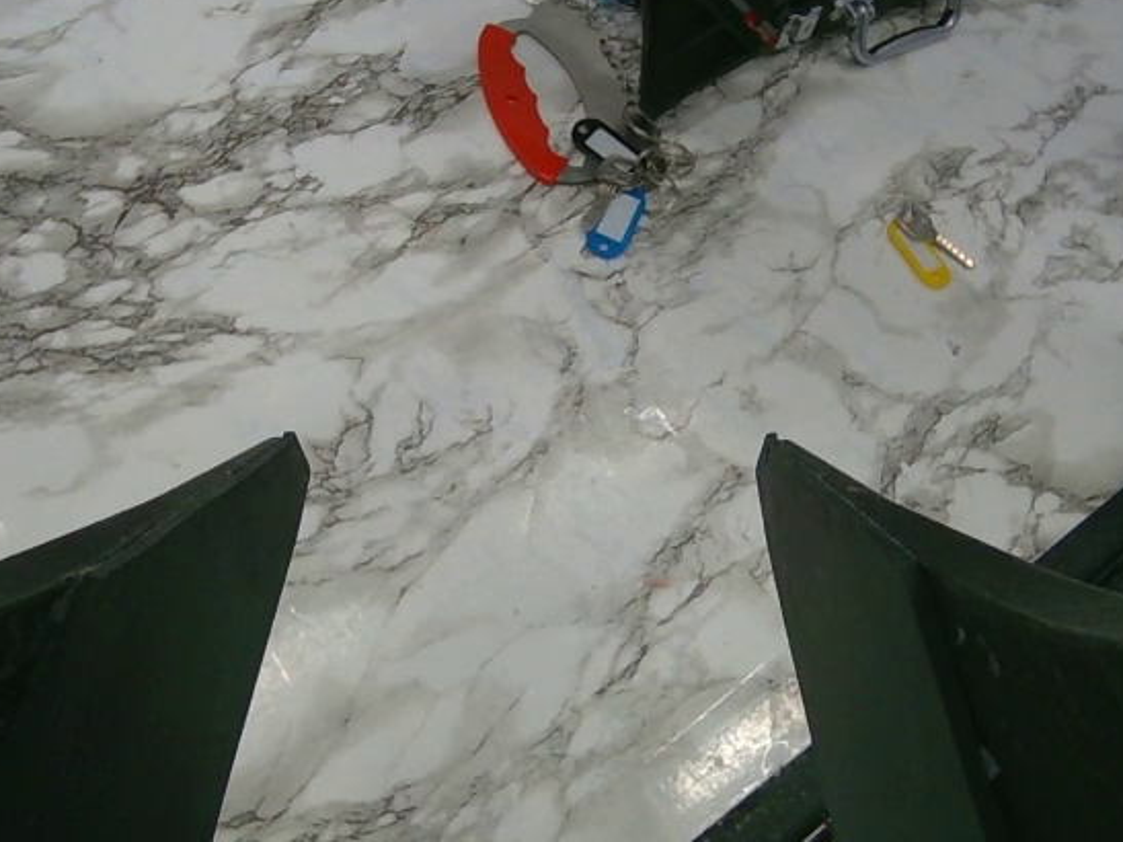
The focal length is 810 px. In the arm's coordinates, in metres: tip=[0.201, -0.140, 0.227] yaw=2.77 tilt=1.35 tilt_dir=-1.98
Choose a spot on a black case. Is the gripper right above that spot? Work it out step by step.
Black case: at (715, 9)
Going straight down, the gripper lands at: (464, 632)
Offset right in the picture ≈ 0.100 m
Offset up in the picture ≈ 0.276 m
Picture right, in the arm's axes = (cos(yaw), sin(yaw)) = (cos(2.77), sin(2.77)) = (-0.932, 0.363)
Picture up, in the arm's axes = (-sin(yaw), cos(yaw)) = (-0.363, -0.932)
Move = offset right * picture right + offset up * picture up = 0.100 * (-0.932, 0.363) + 0.276 * (-0.363, -0.932) = (-0.193, -0.221) m
New position = tip + move = (0.201, -0.140) + (-0.193, -0.221) = (0.008, -0.361) m
Length of the move = sqrt((-0.193)^2 + (-0.221)^2) = 0.293 m
Lined up (within 0.02 m)? 0.293 >= 0.02, so no
